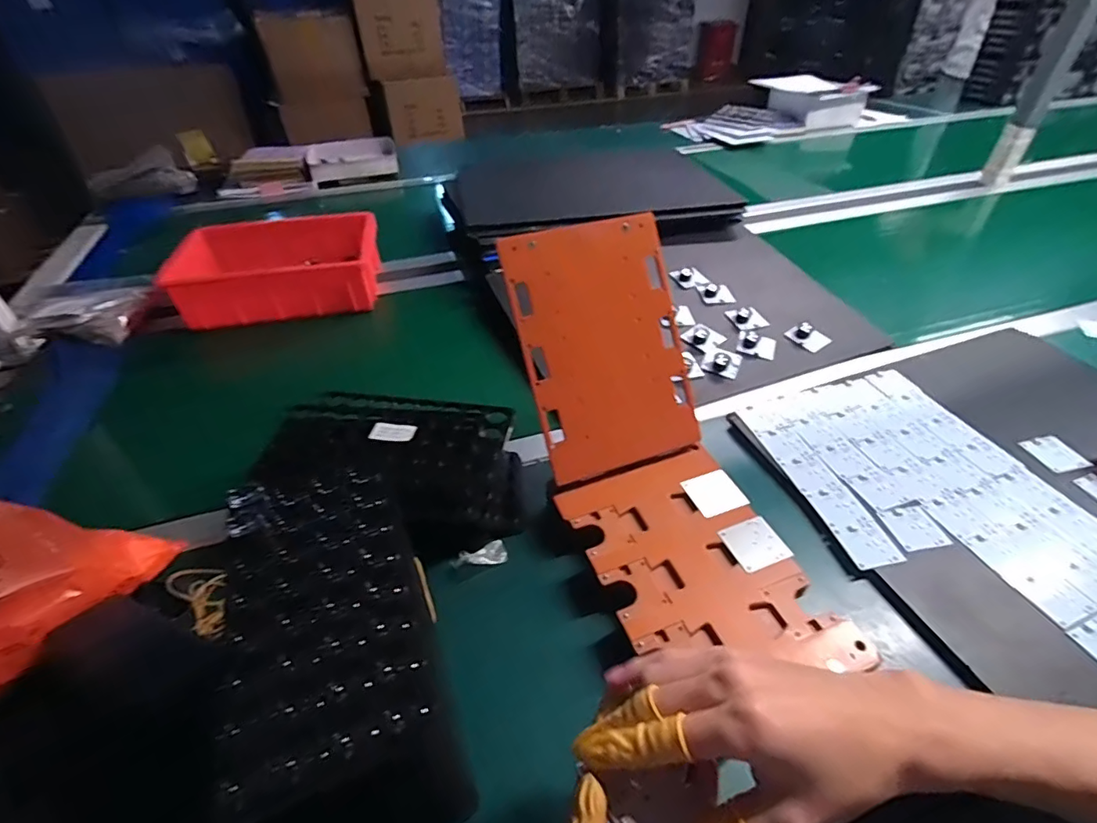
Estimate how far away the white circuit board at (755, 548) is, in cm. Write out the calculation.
Opposite edges: (718, 532), (793, 555)
Physical size ~ 7.0 cm
Apparent size = sqrt((793 - 718)**2 + (555 - 532)**2) = 78 px
Focal length ~ 520 px
Depth = focal length * physical size / apparent size = 520 * 7.0 / 78 = 46.7 cm
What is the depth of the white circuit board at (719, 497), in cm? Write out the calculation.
Opposite edges: (680, 483), (749, 503)
Physical size ~ 7.0 cm
Apparent size = sqrt((749 - 680)**2 + (503 - 483)**2) = 72 px
Depth = focal length * physical size / apparent size = 520 * 7.0 / 72 = 50.6 cm
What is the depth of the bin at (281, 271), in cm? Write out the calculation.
Opposite edges: (156, 284), (380, 258)
Physical size ~ 37.5 cm
Apparent size = sqrt((380 - 156)**2 + (284 - 258)**2) = 226 px
Depth = focal length * physical size / apparent size = 520 * 37.5 / 226 = 86.3 cm
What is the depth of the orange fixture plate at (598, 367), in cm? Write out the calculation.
Opposite edges: (572, 226), (629, 468)
Physical size ~ 24.5 cm
Apparent size = sqrt((629 - 572)**2 + (468 - 226)**2) = 249 px
Depth = focal length * physical size / apparent size = 520 * 24.5 / 249 = 51.2 cm
